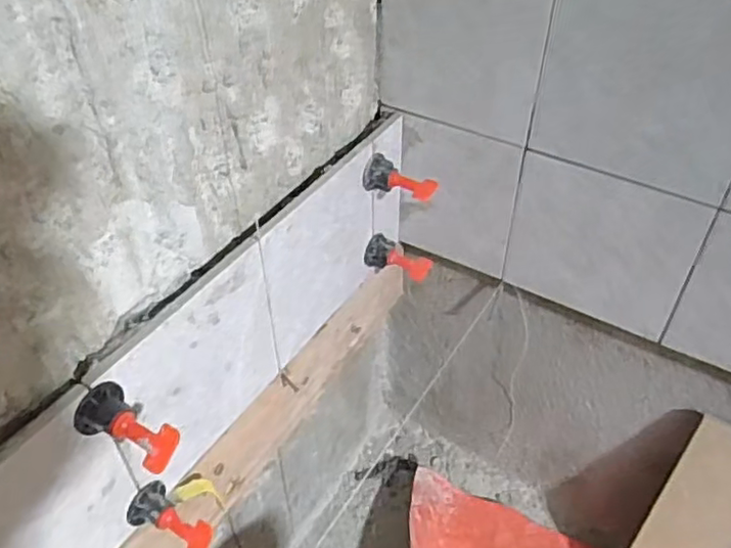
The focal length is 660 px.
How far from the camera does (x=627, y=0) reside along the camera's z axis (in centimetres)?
42.7

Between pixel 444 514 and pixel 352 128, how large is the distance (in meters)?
0.527

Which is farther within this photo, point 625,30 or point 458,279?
point 458,279

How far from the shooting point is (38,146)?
31.8cm

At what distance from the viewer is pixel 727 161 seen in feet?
1.490

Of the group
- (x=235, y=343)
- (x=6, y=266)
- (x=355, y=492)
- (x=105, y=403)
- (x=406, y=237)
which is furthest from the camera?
(x=355, y=492)

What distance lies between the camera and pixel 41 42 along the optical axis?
29.8 centimetres

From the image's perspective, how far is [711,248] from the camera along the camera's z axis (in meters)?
0.502

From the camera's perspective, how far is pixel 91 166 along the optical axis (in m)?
0.345

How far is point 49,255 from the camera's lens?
1.136 ft

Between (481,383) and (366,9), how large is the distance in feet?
1.532

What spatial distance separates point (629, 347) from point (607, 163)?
8.52 inches

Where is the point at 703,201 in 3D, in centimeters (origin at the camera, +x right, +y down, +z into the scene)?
(24.7, -5.3, 48.0)

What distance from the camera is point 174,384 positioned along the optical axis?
0.443m

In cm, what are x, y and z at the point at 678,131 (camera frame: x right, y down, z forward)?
(21.7, -9.9, 45.7)

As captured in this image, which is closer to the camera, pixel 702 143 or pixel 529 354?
pixel 702 143

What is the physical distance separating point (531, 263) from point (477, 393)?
266 millimetres

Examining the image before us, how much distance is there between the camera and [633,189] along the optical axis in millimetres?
505

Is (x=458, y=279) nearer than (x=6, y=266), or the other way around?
(x=6, y=266)

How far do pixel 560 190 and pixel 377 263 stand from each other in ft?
0.601

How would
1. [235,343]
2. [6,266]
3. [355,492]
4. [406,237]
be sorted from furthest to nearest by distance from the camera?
[355,492], [406,237], [235,343], [6,266]

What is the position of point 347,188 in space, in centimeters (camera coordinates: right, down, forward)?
(-1.5, -7.1, 54.5)

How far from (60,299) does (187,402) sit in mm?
134
